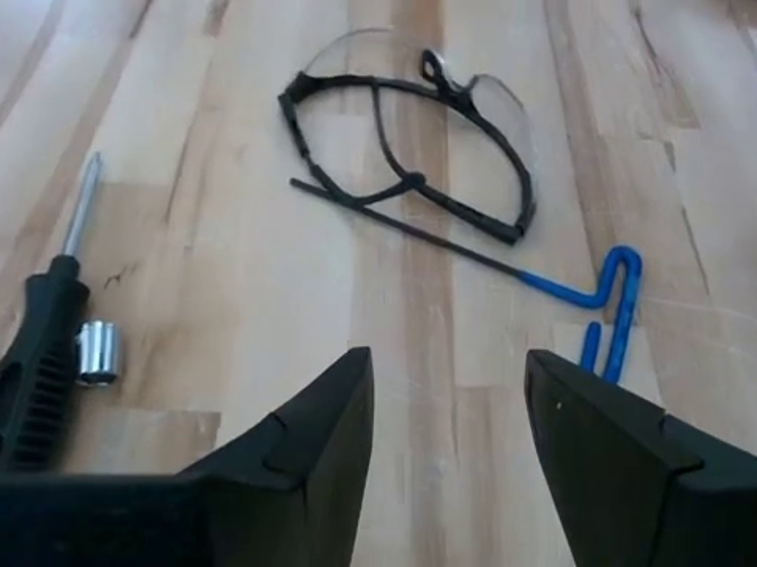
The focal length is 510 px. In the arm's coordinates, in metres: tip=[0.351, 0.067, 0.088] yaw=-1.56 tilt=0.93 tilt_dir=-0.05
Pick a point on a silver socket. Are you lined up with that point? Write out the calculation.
Silver socket: at (100, 350)
Where the gripper would land if lowered straight down: (410, 472)
Gap right in the image ≈ -0.117 m
Gap up in the image ≈ 0.036 m
Image right, in the arm's axes = (cos(yaw), sin(yaw)) = (cos(-1.56), sin(-1.56)) = (0.011, -1.000)
Image up, in the arm's axes = (-sin(yaw), cos(yaw)) = (1.000, 0.011)
Move = gap right * image right + gap up * image up = -0.117 * (0.011, -1.000) + 0.036 * (1.000, 0.011) = (0.035, 0.117) m
Target = tip + move = (0.351, 0.067) + (0.035, 0.117) = (0.386, 0.184) m
Length of the move = sqrt(0.035^2 + 0.117^2) = 0.122 m
Lined up (within 0.02 m)? 0.122 >= 0.02, so no
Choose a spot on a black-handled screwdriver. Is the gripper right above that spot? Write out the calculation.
Black-handled screwdriver: at (10, 378)
Where the gripper would land if lowered straight down: (410, 472)
Gap right in the image ≈ -0.138 m
Gap up in the image ≈ 0.020 m
Image right, in the arm's axes = (cos(yaw), sin(yaw)) = (cos(-1.56), sin(-1.56)) = (0.011, -1.000)
Image up, in the arm's axes = (-sin(yaw), cos(yaw)) = (1.000, 0.011)
Move = gap right * image right + gap up * image up = -0.138 * (0.011, -1.000) + 0.020 * (1.000, 0.011) = (0.018, 0.138) m
Target = tip + move = (0.351, 0.067) + (0.018, 0.138) = (0.369, 0.205) m
Length of the move = sqrt(0.018^2 + 0.138^2) = 0.139 m
Lined up (within 0.02 m)? 0.139 >= 0.02, so no
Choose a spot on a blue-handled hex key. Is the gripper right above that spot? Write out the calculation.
Blue-handled hex key: at (604, 300)
Where the gripper would land if lowered straight down: (410, 472)
Gap right in the image ≈ 0.088 m
Gap up in the image ≈ 0.076 m
Image right, in the arm's axes = (cos(yaw), sin(yaw)) = (cos(-1.56), sin(-1.56)) = (0.011, -1.000)
Image up, in the arm's axes = (-sin(yaw), cos(yaw)) = (1.000, 0.011)
Move = gap right * image right + gap up * image up = 0.088 * (0.011, -1.000) + 0.076 * (1.000, 0.011) = (0.077, -0.087) m
Target = tip + move = (0.351, 0.067) + (0.077, -0.087) = (0.428, -0.020) m
Length of the move = sqrt(0.077^2 + (-0.087)^2) = 0.116 m
Lined up (within 0.02 m)? 0.116 >= 0.02, so no
